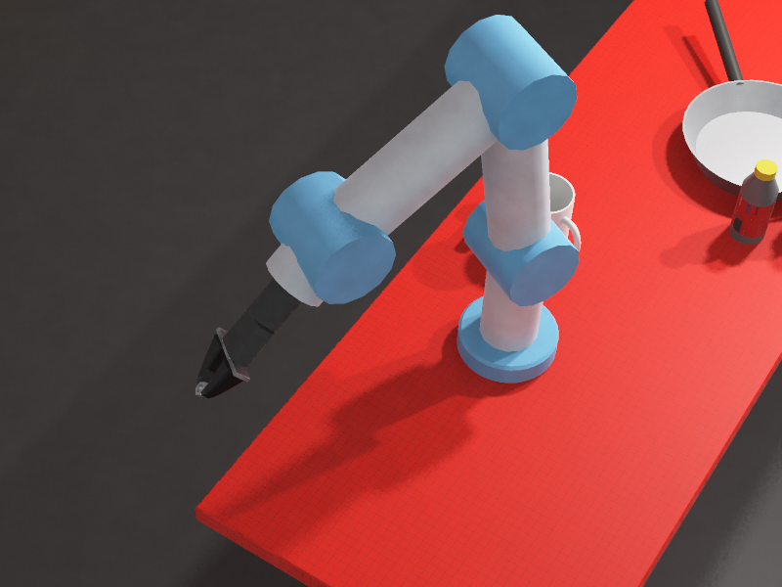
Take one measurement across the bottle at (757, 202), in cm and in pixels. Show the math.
Physical size ≈ 5.0 cm
Edges: (738, 196), (772, 207)
Size in the image = √((772 − 738)² + (207 − 196)²) = 36 px
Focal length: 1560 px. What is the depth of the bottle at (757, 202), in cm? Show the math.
Depth = focal length × physical size / size in the image = 1560 × 5.0 / 36 = 216.7 cm
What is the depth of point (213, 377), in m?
1.79
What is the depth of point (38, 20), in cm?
357.6
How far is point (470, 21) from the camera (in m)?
3.63
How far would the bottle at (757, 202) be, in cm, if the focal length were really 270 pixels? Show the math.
Depth = focal length × physical size / size in the image = 270 × 5.0 / 36 = 37.5 cm
